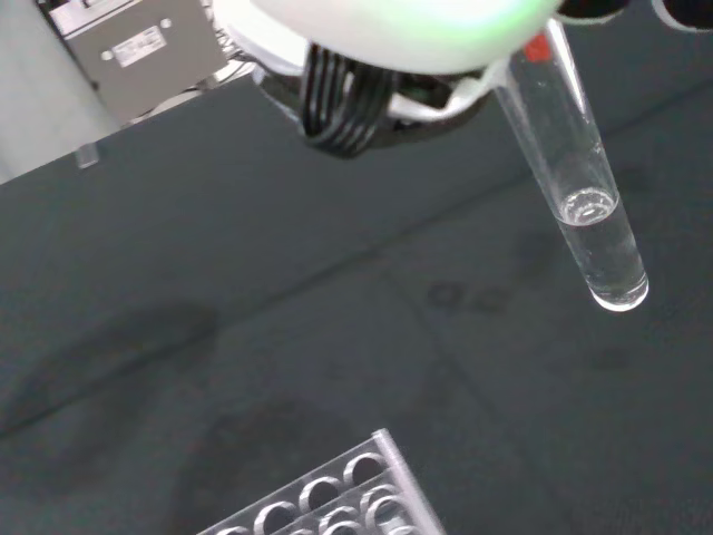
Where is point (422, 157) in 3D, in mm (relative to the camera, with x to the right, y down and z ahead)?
(55, -98, 598)

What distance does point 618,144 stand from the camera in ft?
1.814

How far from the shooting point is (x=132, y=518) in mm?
426

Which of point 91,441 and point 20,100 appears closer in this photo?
point 91,441

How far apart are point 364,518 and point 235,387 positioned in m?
0.168

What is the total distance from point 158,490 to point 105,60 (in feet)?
5.316

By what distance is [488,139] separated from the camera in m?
0.594

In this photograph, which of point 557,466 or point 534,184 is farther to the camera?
point 534,184

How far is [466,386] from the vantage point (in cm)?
43.4

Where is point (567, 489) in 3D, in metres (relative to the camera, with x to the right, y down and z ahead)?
(0.114, 0.122, 0.376)

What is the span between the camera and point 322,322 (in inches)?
19.57

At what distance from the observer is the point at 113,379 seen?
1.661 ft

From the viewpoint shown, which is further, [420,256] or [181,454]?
[420,256]

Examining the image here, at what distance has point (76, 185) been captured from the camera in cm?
69.0

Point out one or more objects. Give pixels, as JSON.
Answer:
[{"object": "test tube", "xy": [574, 183]}, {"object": "clear rack", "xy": [334, 502]}]

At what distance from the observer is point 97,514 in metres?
0.433

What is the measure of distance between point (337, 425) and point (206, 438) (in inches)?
3.50

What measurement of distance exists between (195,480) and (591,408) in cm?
24.8
